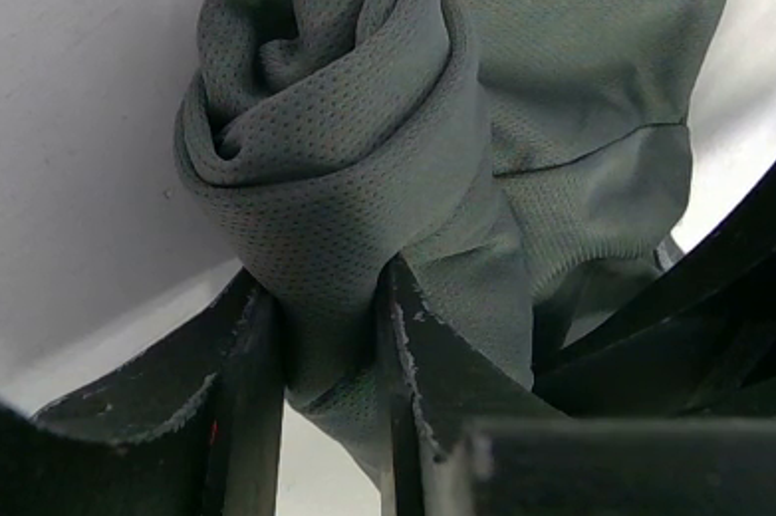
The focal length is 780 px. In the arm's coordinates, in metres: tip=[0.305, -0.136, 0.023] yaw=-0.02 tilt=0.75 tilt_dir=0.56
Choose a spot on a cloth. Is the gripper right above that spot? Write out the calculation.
Cloth: at (459, 100)
Spot straight below the gripper: (335, 268)
Gap right in the picture ≈ 0.016 m
Gap up in the picture ≈ 0.035 m
Picture right, in the arm's axes = (cos(yaw), sin(yaw)) = (cos(-0.02), sin(-0.02)) = (1.000, -0.020)
Picture up, in the arm's axes = (-sin(yaw), cos(yaw)) = (0.020, 1.000)
Move = gap right × picture right + gap up × picture up = 0.016 × (1.000, -0.020) + 0.035 × (0.020, 1.000) = (0.017, 0.035) m
Goal = tip + move = (0.305, -0.136) + (0.017, 0.035) = (0.322, -0.101) m
Length of the move = √(0.017² + 0.035²) = 0.039 m
Lined up (within 0.02 m)? 0.039 ≥ 0.02, so no
